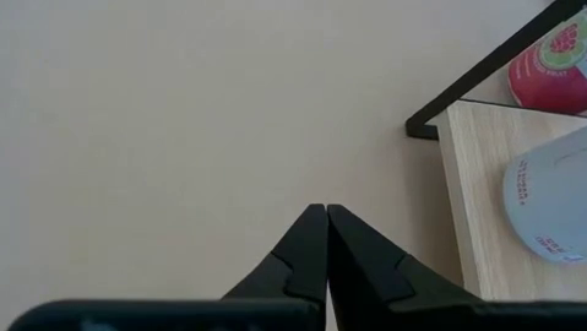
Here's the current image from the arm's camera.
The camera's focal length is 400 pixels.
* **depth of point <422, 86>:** 29.6 cm
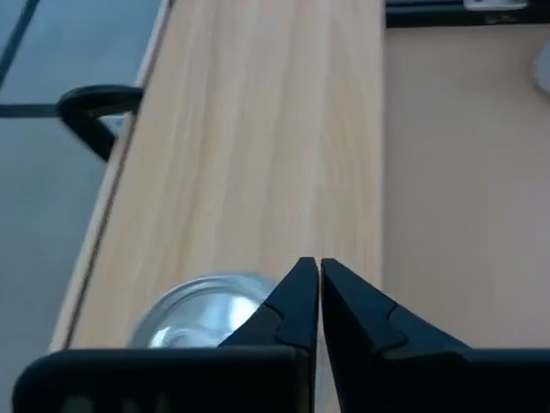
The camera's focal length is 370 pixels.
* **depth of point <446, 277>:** 26.3 cm
